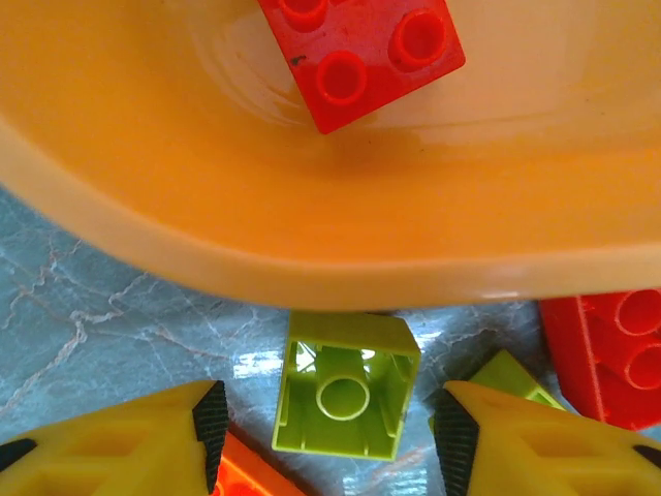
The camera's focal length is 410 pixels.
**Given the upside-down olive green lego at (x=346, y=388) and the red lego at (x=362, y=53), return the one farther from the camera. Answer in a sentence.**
Depth comparison of the upside-down olive green lego at (x=346, y=388) and the red lego at (x=362, y=53): the farther is the upside-down olive green lego.

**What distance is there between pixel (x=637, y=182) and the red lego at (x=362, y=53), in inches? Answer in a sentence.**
In the real scene, pixel (x=637, y=182) and the red lego at (x=362, y=53) are separated by 2.1 inches, point to point.

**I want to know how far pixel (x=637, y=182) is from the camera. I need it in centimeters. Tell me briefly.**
Pixel (x=637, y=182) lies at roughly 6.7 centimeters from the camera.

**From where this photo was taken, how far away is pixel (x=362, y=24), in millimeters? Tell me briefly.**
Pixel (x=362, y=24) lies at roughly 75 millimeters from the camera.

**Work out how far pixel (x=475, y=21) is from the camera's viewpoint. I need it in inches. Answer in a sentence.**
Relative to the camera, pixel (x=475, y=21) sits at a depth of 3.7 inches.

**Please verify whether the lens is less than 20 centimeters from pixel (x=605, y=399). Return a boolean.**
True

